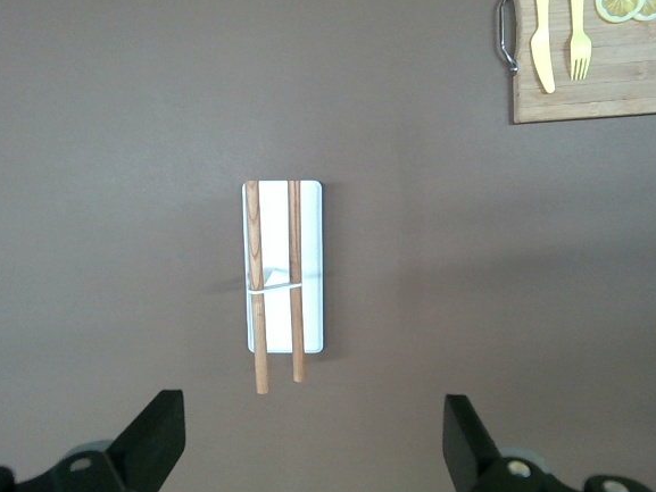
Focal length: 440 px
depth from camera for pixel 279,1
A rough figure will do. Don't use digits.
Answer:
Fifty-six centimetres.
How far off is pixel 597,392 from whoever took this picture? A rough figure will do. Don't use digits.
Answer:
Sixty-two centimetres.
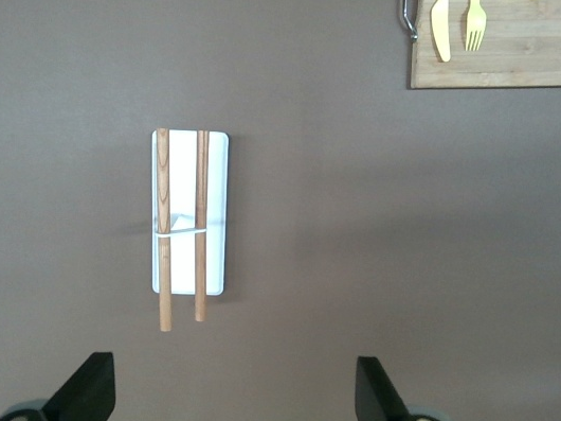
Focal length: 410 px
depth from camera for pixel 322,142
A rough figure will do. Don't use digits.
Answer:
Sixty centimetres.
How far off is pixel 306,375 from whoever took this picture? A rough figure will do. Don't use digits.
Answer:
Sixty-six centimetres.
